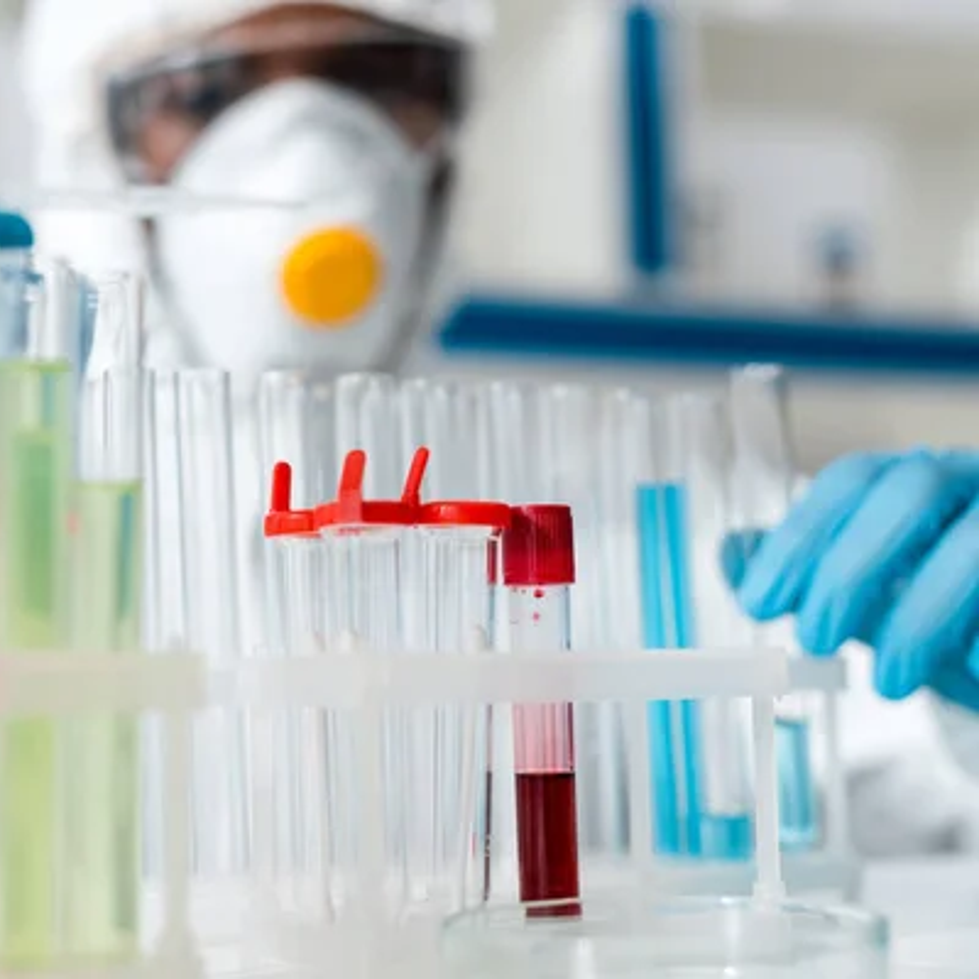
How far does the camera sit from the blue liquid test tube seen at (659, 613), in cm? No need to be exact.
67 cm.
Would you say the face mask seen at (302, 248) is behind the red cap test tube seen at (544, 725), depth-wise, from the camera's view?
Yes.
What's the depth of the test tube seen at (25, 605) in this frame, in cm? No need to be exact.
Around 51 cm.
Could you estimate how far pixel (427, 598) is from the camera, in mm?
Roughly 586 mm from the viewpoint.
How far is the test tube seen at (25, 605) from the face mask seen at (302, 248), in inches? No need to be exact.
Somewhere around 17 in.
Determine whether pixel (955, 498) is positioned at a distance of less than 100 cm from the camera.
Yes.
